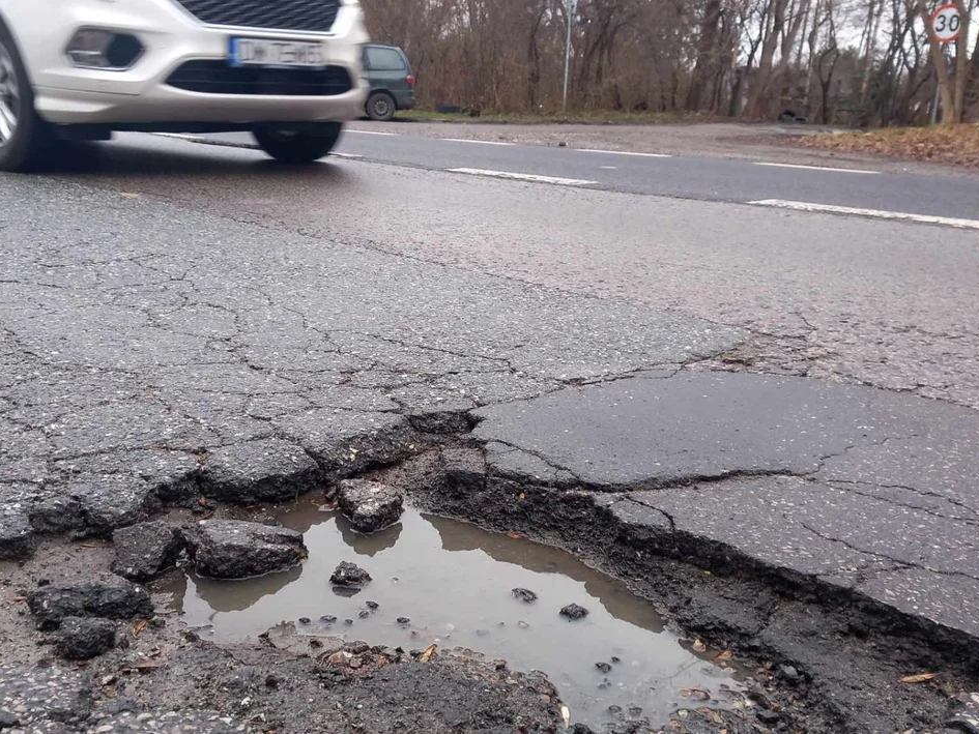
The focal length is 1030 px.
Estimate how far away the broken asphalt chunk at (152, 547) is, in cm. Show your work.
Endpoints: (113, 544), (184, 544)
Actual span ~ 15.0 cm
Span in the image = 184 - 113 = 71 px
Distance from the camera = focal length * actual span / span in the image = 1030 * 15.0 / 71 = 217.6 cm
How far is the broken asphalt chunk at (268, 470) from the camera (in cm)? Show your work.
Endpoints: (201, 473), (319, 470)
Actual span ~ 28.8 cm
Span in the image = sqrt((319 - 201)**2 + (473 - 470)**2) = 118 px
Distance from the camera = focal length * actual span / span in the image = 1030 * 28.8 / 118 = 251.4 cm
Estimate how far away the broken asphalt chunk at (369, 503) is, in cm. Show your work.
Endpoints: (334, 500), (403, 500)
Actual span ~ 16.4 cm
Span in the image = 403 - 334 = 69 px
Distance from the camera = focal length * actual span / span in the image = 1030 * 16.4 / 69 = 244.8 cm
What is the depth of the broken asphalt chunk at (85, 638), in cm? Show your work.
Endpoints: (55, 638), (116, 638)
Actual span ~ 10.8 cm
Span in the image = 116 - 55 = 61 px
Distance from the camera = focal length * actual span / span in the image = 1030 * 10.8 / 61 = 182.4 cm
